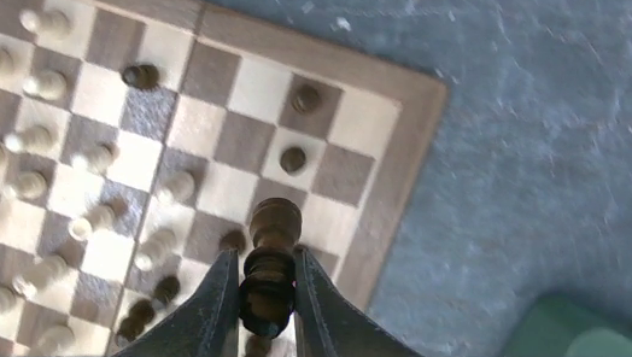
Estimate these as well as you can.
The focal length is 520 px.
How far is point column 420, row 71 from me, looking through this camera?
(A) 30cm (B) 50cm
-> (A) 30cm
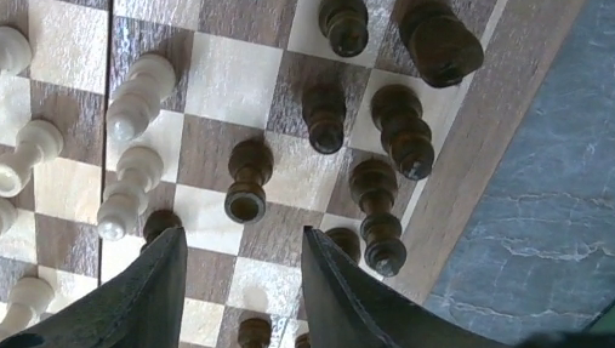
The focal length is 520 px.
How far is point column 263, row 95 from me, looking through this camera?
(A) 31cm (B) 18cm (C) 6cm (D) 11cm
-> (B) 18cm
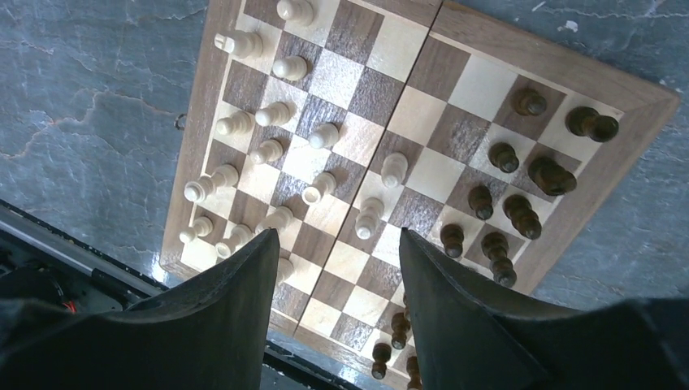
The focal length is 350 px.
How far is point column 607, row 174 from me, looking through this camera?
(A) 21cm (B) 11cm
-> (A) 21cm
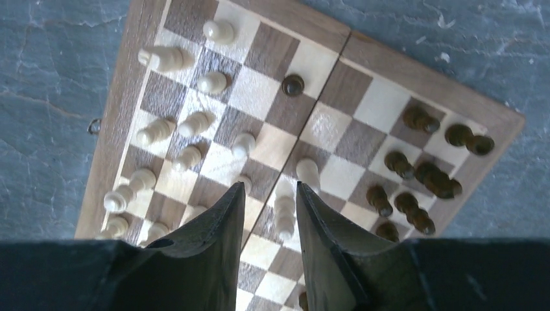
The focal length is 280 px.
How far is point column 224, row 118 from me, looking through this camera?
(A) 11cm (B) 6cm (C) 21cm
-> (C) 21cm
